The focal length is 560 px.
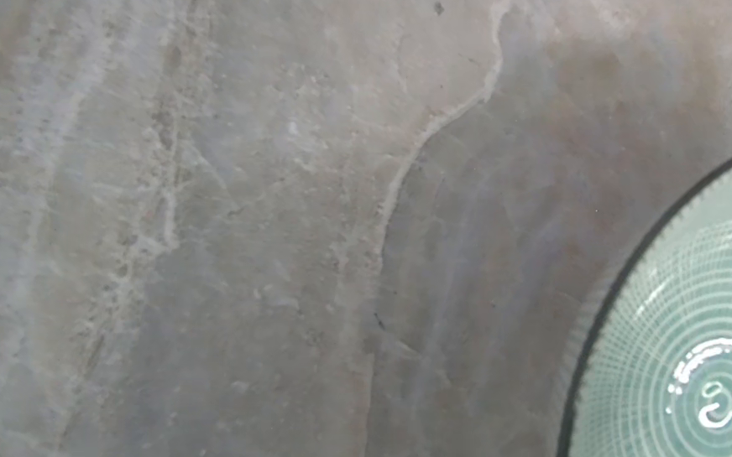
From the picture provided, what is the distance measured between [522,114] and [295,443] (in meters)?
0.091

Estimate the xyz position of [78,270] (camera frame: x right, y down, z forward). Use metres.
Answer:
(-0.058, 0.008, 0.142)

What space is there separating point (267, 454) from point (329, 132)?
0.070 m

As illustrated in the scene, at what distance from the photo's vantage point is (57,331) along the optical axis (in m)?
0.142

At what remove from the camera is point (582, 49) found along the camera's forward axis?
13.8cm

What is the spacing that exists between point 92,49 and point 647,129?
0.435ft

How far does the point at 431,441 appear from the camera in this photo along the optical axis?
0.139 m

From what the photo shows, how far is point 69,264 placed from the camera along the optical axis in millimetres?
142

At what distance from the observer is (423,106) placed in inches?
5.49

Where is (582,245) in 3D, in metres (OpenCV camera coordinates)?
(0.056, 0.004, 0.138)

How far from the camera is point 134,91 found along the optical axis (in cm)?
14.1

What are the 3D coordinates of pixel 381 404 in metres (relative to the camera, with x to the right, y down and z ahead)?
(0.005, 0.039, 0.140)

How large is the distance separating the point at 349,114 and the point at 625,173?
7.2cm

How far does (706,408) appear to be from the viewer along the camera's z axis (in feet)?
0.425

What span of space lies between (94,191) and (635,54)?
0.133m

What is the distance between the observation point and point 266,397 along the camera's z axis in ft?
0.461

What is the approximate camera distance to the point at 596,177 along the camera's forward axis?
5.44 inches

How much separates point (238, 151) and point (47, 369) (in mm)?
57
